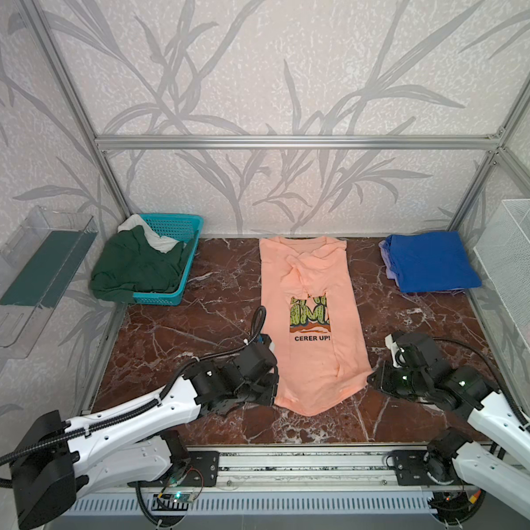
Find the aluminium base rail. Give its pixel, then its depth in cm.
(398, 486), 73.3 cm
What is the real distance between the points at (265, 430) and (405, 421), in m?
0.355
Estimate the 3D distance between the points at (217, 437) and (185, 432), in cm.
8.2
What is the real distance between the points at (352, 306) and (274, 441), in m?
0.459
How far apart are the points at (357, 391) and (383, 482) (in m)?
0.198
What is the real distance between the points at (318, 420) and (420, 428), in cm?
25.4
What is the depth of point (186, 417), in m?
0.536
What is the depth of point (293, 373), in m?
0.896
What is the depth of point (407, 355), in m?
0.629
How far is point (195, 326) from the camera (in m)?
1.003
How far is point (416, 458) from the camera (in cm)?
76.2
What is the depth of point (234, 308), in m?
1.042
